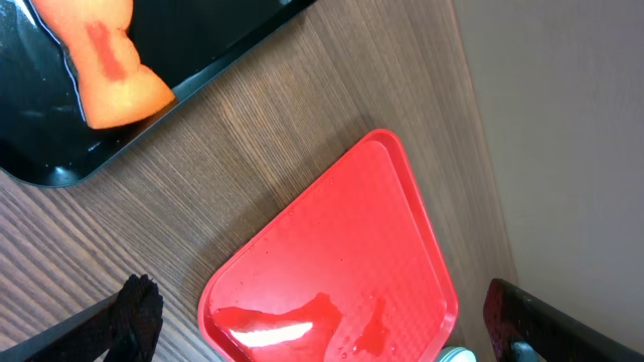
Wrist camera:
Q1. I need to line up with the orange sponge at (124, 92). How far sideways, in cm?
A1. left: 12.3cm

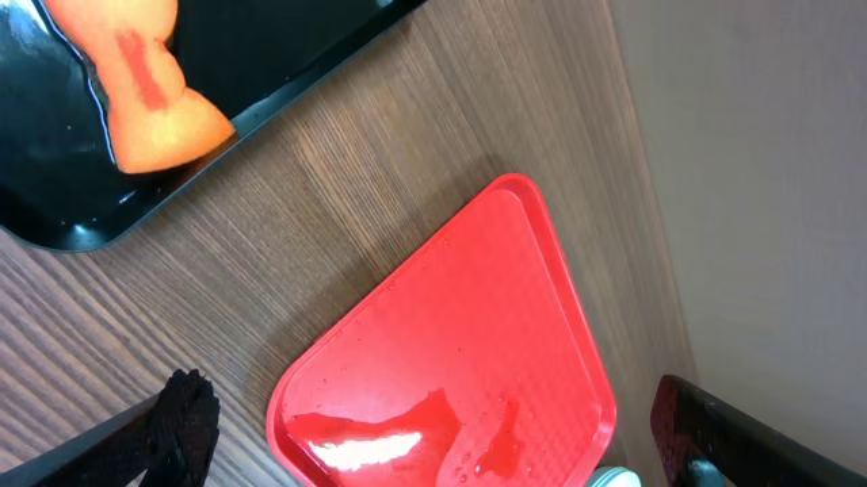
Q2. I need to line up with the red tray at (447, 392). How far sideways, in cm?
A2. right: 1.2cm

